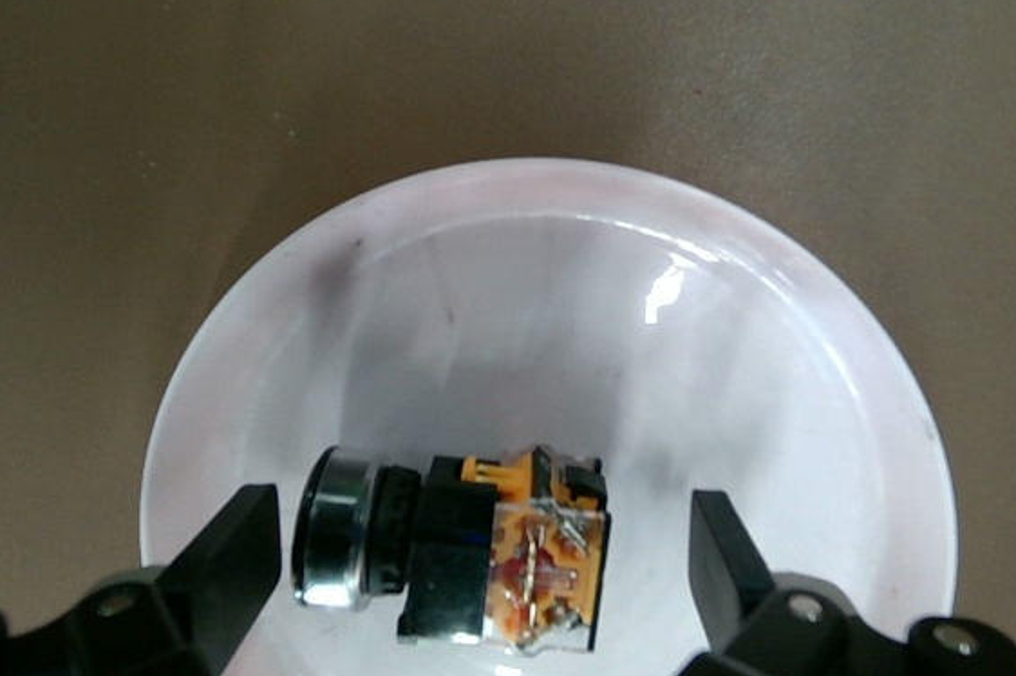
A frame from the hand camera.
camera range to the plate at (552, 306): 6.5 inches.
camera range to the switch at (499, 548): 5.8 inches.
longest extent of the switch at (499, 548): 2.6 inches.
